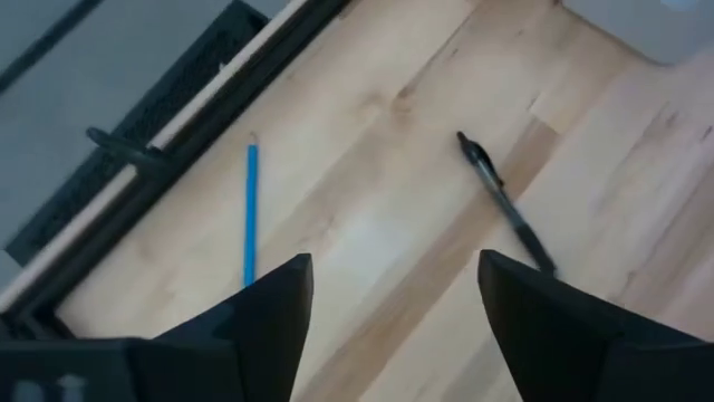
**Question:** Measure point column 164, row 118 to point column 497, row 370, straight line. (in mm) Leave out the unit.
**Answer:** 635

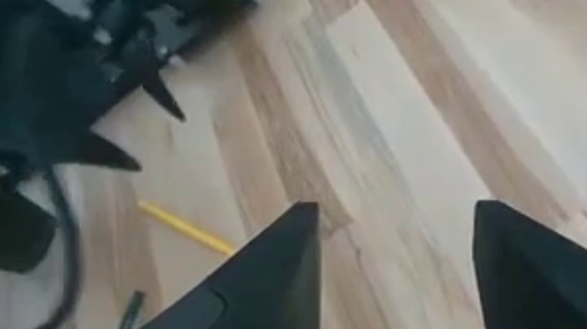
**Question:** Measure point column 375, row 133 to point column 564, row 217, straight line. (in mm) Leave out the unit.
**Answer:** 154

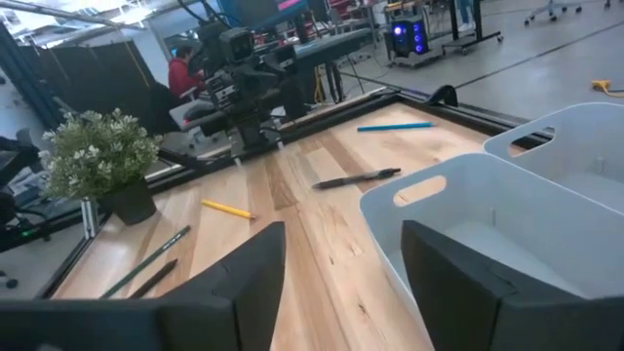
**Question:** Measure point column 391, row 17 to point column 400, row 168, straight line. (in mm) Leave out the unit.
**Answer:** 5217

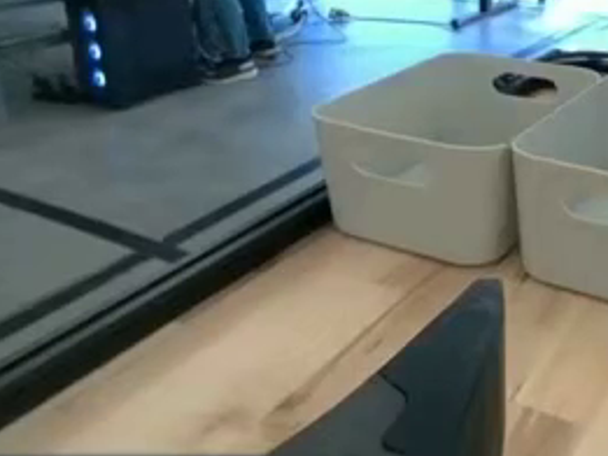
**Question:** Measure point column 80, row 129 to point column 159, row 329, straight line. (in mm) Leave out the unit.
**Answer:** 3130

